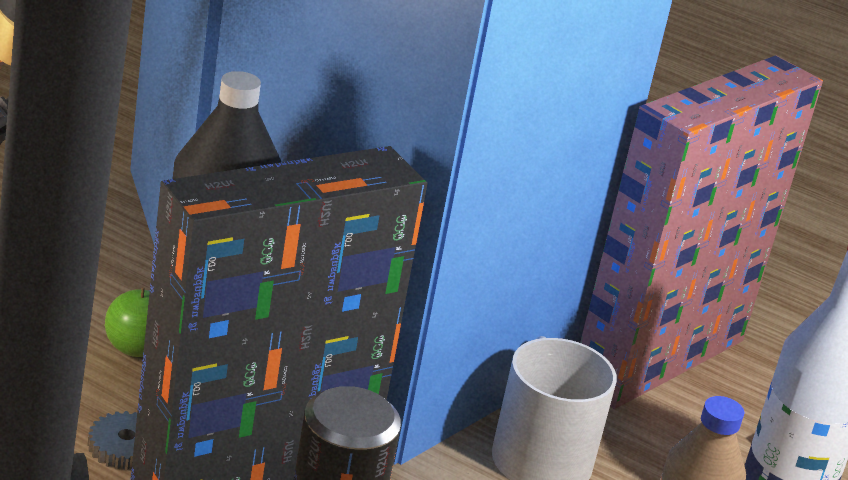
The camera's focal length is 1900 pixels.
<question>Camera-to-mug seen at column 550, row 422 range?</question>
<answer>The distance between the lens and the mug seen at column 550, row 422 is 5.1 ft.</answer>
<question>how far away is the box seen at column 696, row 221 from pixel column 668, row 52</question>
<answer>The estimated distance from the box seen at column 696, row 221 to pixel column 668, row 52 is 2.5 ft.</answer>
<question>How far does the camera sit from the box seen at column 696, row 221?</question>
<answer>In camera coordinates, the box seen at column 696, row 221 has a depth of 5.4 ft.</answer>
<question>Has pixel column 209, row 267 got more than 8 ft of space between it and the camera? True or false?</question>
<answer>false</answer>
